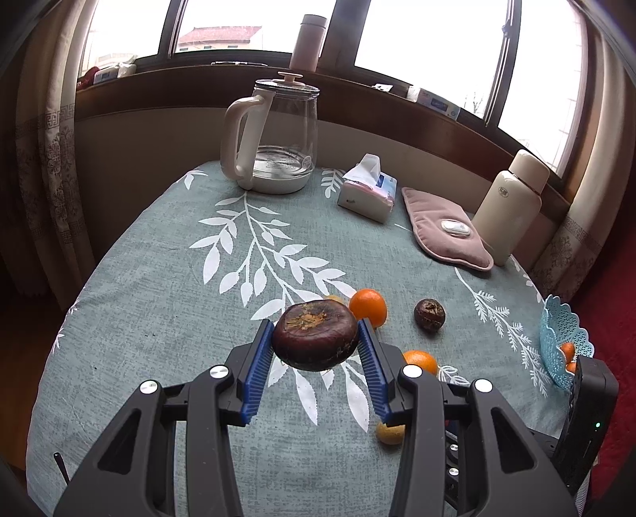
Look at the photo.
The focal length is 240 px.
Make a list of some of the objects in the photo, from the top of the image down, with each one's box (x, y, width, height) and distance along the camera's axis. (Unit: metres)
1. glass electric kettle: [221, 72, 99, 122], 0.374 m
2. tissue pack: [406, 86, 54, 35], 0.469 m
3. cream thermos bottle: [472, 150, 77, 116], 0.348 m
4. tissue pack: [337, 155, 60, 68], 0.386 m
5. pink cushion: [402, 187, 92, 84], 0.432 m
6. yellow fruit: [349, 289, 39, 39], 0.227 m
7. yellow fruit: [403, 350, 35, 26], 0.186 m
8. yellow fruit: [376, 422, 29, 23], 0.144 m

